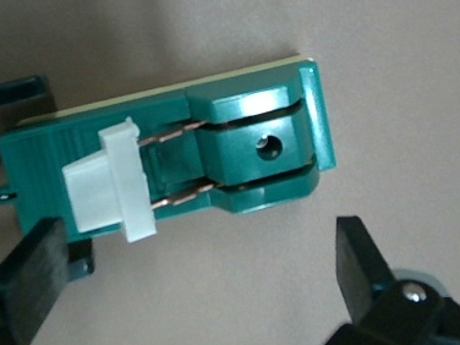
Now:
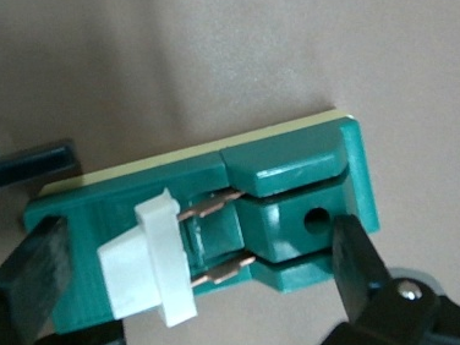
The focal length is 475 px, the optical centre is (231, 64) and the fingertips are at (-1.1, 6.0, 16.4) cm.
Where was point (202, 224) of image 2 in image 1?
[163, 151]
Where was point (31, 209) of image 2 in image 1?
[4, 136]
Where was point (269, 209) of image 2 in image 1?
[224, 136]
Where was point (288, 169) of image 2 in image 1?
[242, 97]
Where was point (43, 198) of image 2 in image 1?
[17, 128]
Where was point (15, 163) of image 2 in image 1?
out of view
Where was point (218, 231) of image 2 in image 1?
[179, 159]
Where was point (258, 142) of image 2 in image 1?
[221, 81]
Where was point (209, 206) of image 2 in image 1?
[169, 132]
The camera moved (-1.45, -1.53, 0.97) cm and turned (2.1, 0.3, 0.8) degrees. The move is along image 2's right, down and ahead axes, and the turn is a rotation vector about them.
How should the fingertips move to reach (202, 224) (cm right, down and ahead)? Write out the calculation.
Match in image 1: (163, 151)
Lens distortion: small
Without the rotation = (163, 151) rotated by (-2.1, -0.3, -0.8) degrees = (161, 170)
Shift in y = 170 − 224 = -54 px
Pixels from centre = 170 − 64 = 106 px
Depth = (focal length × move down − pixels from centre × move ahead) ÷ shift = (475 × (-1.53) − 106 × 0.97) ÷ (-54) = (-726.75 − 102.82) ÷ (-54) = -829.57 ÷ (-54) = 15.4 cm
Right of the camera = (x − centre x) × depth ÷ focal length = (202 − 231) × 15.4 ÷ 475 = -0.9 cm
Down from the camera = (y − centre y) × depth ÷ focal length = (224 − 64) × 15.4 ÷ 475 = 5.2 cm
Offset = (right, down, depth) − fingertips = (-0.9, 5.2, 15.4) − (-1.1, 6.0, 16.4) = (0.2, -0.8, -1.0) cm
If I closed now, would that point be between the fingertips? yes
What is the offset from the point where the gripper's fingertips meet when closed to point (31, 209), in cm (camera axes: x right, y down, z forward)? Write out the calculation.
Match in image 1: (4, 136)
Lens distortion: small
Without the rotation = (4, 136) rotated by (-2.1, -0.3, -0.8) degrees = (1, 157)
Shift in y = 157 − 209 = -52 px
Pixels from centre = 157 − 64 = 93 px
Depth = (focal length × move down − pixels from centre × move ahead) ÷ shift = (475 × (-1.53) − 93 × 0.97) ÷ (-52) = (-726.75 − 90.21) ÷ (-52) = -816.96 ÷ (-52) = 15.7 cm
Right of the camera = (x − centre x) × depth ÷ focal length = (31 − 231) × 15.7 ÷ 475 = -6.6 cm
Down from the camera = (y − centre y) × depth ÷ focal length = (209 − 64) × 15.7 ÷ 475 = 4.8 cm
Offset = (right, down, depth) − fingertips = (-6.6, 4.8, 15.7) − (-1.1, 6.0, 16.4) = (-5.5, -1.2, -0.7) cm
If I closed now, would that point be between the fingertips? no
